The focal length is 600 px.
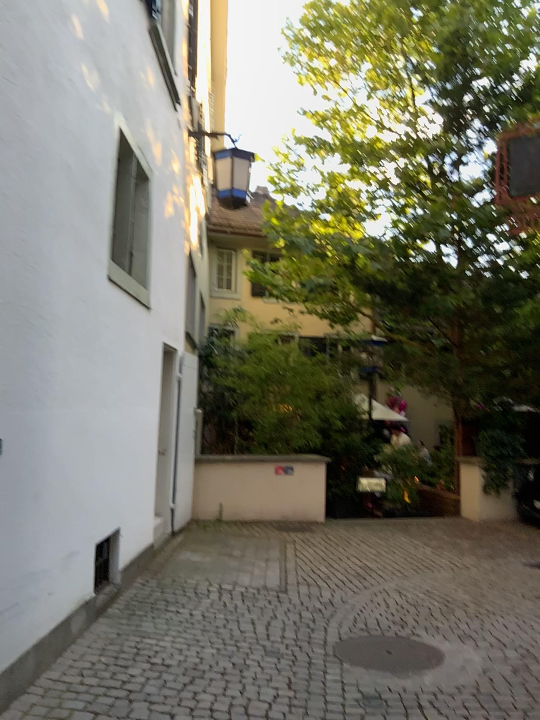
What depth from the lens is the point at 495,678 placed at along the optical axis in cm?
369

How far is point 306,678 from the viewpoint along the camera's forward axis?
3.62 meters

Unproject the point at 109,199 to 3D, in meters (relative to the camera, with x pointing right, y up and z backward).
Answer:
(-1.10, 1.05, -4.14)

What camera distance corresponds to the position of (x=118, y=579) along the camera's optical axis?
4.46 meters

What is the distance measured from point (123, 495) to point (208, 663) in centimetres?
145

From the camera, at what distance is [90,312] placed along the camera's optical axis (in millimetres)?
3748

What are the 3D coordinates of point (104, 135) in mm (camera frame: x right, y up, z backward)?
(-1076, 1418, -3926)

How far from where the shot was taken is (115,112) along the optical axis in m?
4.20

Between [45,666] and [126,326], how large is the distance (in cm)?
237

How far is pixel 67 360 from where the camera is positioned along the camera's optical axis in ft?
11.1

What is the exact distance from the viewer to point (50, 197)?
305 centimetres

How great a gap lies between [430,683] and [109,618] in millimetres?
2086

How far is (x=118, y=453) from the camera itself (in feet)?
14.6

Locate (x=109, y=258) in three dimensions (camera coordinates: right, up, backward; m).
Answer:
(-1.11, 0.65, -4.20)

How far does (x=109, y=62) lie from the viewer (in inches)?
157

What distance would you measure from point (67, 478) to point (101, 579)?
1.05m

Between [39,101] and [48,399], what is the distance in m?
1.46
